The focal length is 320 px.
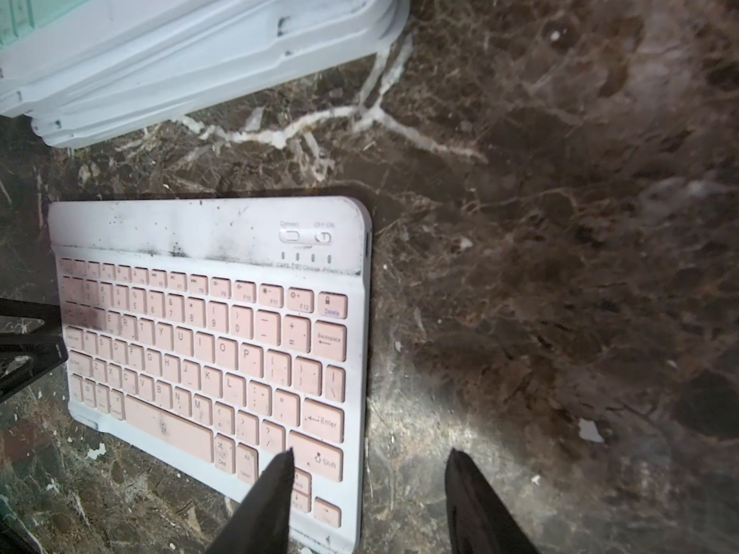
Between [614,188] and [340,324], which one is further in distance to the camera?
[340,324]

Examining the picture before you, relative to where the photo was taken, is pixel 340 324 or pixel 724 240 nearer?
pixel 724 240

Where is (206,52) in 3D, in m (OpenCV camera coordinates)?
(-0.062, -0.080, 0.124)

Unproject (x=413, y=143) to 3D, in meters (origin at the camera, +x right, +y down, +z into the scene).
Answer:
(0.016, -0.045, 0.117)

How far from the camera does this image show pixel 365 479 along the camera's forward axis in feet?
0.45

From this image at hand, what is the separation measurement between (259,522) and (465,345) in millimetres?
79

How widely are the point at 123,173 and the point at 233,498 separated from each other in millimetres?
186

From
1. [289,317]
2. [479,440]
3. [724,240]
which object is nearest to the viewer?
[724,240]

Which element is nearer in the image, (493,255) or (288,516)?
(288,516)

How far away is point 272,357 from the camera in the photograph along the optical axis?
0.14 m

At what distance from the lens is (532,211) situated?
102 millimetres

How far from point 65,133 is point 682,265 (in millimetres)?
296

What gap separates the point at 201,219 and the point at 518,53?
149mm

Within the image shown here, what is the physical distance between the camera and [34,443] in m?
0.29

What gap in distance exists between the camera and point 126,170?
0.19m

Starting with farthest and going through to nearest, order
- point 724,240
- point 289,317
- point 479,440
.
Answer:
point 289,317
point 479,440
point 724,240

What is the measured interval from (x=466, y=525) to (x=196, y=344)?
0.487 feet

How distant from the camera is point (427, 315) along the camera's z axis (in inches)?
4.72

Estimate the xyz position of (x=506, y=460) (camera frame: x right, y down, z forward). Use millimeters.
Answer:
(48, 60, 111)

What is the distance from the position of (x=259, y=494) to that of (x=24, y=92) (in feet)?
0.72

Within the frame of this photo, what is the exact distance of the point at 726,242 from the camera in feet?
0.28

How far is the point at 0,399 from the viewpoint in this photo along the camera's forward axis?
165 millimetres

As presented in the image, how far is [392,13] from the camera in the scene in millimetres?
102
